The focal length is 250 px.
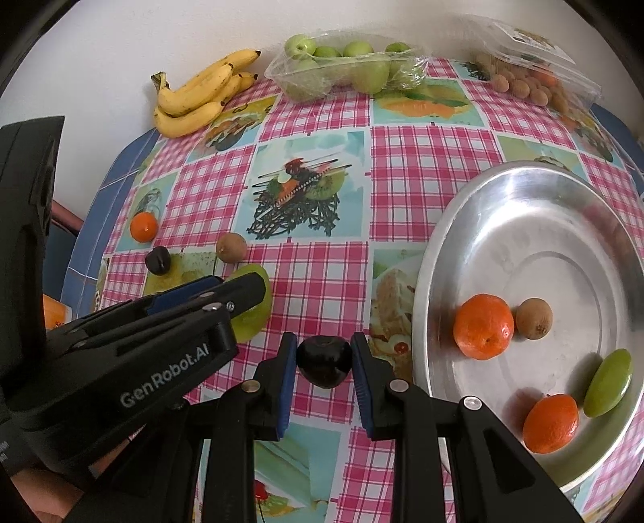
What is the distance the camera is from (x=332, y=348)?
11.6cm

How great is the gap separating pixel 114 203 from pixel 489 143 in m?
0.605

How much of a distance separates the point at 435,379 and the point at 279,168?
0.721 feet

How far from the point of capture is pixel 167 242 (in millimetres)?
243

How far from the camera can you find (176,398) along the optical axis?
0.181ft

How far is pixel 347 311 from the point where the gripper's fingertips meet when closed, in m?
0.040

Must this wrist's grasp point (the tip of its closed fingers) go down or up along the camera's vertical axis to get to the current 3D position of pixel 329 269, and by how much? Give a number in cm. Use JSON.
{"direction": "up", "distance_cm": 4.1}

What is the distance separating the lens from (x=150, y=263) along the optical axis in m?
0.211

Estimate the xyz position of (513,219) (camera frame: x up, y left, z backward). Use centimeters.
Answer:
(4.3, -14.6, -14.1)

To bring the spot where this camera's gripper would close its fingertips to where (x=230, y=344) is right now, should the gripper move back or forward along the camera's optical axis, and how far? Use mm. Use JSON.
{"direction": "back", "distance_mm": 56}

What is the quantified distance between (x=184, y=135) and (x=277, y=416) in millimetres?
456

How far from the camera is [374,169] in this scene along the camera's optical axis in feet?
0.628

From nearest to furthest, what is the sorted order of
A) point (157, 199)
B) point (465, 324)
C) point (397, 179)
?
1. point (465, 324)
2. point (397, 179)
3. point (157, 199)

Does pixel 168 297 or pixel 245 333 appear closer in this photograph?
pixel 168 297

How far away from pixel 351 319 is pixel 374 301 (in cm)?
1.9

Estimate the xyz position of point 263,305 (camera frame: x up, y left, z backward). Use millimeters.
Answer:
(-20, 40, -166)

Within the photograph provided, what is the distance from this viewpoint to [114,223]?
0.322 metres

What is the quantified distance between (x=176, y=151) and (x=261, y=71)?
0.199 m

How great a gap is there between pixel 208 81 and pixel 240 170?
192mm

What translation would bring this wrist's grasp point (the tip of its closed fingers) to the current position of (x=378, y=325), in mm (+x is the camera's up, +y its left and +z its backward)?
(5, -37, -26)

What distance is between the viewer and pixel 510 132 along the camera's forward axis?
0.162 metres

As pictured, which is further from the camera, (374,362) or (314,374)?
(314,374)

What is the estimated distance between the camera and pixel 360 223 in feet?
0.594

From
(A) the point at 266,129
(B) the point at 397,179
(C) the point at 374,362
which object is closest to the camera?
(C) the point at 374,362

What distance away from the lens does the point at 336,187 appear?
19.7 cm

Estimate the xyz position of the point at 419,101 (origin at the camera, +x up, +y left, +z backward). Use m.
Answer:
(0.190, -0.108, -0.203)

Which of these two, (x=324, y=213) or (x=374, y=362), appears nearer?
(x=374, y=362)
